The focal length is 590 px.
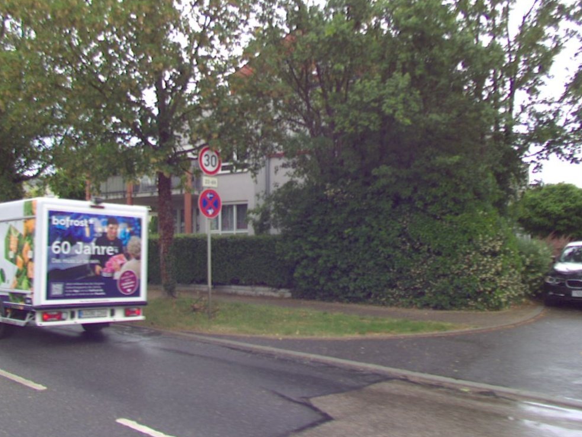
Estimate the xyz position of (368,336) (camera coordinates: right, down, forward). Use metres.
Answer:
(1.37, 2.03, 10.53)

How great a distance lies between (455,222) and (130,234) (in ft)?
24.2

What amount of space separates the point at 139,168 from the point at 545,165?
10.4 meters

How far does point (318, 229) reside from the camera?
1455cm

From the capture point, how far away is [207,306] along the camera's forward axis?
12900 millimetres

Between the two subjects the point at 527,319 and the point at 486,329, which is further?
the point at 527,319

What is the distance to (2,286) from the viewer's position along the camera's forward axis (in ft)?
30.2

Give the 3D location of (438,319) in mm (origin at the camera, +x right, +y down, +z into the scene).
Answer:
(3166, 2128, 12882)

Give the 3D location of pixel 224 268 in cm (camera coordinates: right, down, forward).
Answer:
(-196, 143, 1729)

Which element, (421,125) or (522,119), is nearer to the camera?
(421,125)

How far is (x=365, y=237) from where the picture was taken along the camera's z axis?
44.8ft

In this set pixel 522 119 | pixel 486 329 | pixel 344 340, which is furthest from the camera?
pixel 522 119

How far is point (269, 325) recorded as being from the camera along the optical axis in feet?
38.9

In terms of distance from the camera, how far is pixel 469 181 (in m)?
12.8

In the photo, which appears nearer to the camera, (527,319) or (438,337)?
(438,337)

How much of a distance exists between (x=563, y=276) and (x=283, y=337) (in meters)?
6.54

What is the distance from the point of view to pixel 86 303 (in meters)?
8.05

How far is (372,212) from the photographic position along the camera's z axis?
45.5 ft

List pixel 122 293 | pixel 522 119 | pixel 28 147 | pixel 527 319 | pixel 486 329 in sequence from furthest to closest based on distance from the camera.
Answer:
pixel 28 147
pixel 522 119
pixel 527 319
pixel 486 329
pixel 122 293

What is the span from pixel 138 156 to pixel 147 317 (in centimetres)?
625

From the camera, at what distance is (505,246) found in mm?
13057

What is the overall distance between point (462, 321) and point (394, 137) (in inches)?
158

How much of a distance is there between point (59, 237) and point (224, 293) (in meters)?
9.52
